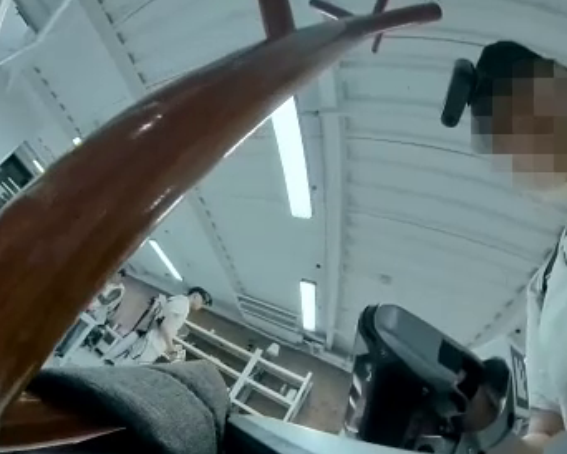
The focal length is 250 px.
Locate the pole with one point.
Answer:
(65, 274)

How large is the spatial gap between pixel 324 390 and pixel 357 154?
150.09 inches

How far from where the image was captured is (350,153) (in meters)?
2.205

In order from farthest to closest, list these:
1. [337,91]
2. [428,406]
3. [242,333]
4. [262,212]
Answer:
[242,333]
[262,212]
[337,91]
[428,406]

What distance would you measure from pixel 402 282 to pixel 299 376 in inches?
91.65

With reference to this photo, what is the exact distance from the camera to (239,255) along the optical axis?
4.029m

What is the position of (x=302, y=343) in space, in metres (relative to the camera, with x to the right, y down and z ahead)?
(0.441, 2.162, 4.459)

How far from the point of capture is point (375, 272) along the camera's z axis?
2984mm

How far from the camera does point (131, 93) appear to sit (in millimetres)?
2303

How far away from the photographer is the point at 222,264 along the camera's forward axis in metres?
4.160

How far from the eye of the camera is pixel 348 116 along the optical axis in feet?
6.586

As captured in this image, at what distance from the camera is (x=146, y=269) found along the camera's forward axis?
4.703 m

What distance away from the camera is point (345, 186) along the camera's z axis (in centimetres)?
233.7

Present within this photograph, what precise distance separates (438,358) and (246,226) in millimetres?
3370

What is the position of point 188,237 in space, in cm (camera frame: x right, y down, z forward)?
(-158.4, 13.8, 404.4)

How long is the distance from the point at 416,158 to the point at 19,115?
610.5 cm

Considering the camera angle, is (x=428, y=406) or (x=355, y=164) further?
(x=355, y=164)

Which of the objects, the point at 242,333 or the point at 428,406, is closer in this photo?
the point at 428,406
